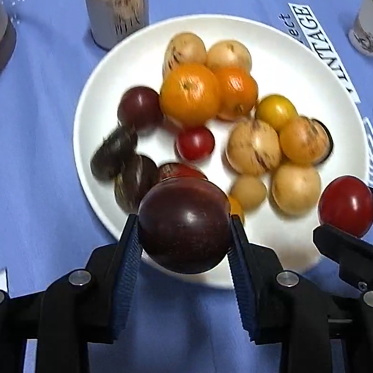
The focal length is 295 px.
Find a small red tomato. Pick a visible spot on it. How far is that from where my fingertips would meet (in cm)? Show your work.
Where the fingertips would meet: at (184, 225), depth ≈ 13.1 cm
Small red tomato: at (194, 144), depth ≈ 22.7 cm
Forward = object depth − fingertip depth = 22.7 − 13.1 = 9.6 cm
Right of the fingertips ≈ 0.8 cm
Down from the fingertips ≈ -3.8 cm
Total distance = √(forward² + right² + down²) = √(9.6² + 0.8² + (-3.8)²) = 10.4 cm
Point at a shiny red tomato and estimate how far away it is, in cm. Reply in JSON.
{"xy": [346, 206], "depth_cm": 12.3}
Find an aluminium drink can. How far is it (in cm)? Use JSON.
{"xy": [115, 2], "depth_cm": 24.5}
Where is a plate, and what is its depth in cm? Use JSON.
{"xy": [303, 78], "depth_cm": 28.7}
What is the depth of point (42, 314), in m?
0.061
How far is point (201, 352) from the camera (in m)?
0.187
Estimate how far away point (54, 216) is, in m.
0.224
